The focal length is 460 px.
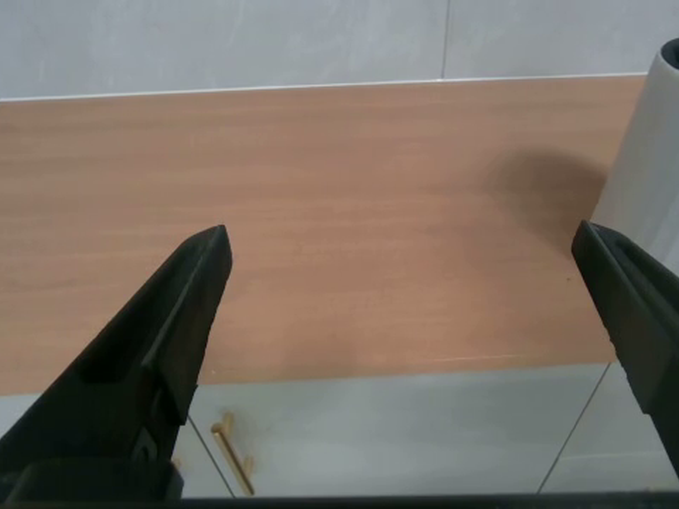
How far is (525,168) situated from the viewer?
59.3cm

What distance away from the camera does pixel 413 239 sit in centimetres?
49.5

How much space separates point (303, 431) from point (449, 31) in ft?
2.230

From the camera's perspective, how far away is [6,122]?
780 mm

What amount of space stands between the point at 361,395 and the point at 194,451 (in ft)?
0.645

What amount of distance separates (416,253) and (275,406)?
206mm

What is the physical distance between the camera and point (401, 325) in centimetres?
40.7

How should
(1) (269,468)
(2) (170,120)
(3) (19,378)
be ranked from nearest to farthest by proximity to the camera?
(3) (19,378) → (1) (269,468) → (2) (170,120)

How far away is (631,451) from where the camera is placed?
0.552 meters

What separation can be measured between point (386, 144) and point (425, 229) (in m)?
0.204

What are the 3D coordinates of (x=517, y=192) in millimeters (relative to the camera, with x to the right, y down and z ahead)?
(220, -77, 552)

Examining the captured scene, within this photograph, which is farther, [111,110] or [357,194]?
[111,110]

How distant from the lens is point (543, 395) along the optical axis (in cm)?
43.3

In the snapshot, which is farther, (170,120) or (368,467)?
(170,120)

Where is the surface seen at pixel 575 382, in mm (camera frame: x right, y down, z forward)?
(227, 123, 422)

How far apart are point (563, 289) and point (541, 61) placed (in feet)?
1.837

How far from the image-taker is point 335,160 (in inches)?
24.83

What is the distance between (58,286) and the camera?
47.2 cm

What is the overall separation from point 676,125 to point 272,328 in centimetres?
35.9

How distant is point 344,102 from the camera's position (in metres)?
0.779

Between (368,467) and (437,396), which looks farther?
(368,467)

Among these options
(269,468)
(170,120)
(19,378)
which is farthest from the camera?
(170,120)

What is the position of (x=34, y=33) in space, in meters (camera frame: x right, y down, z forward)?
(-0.493, -0.359, 0.773)
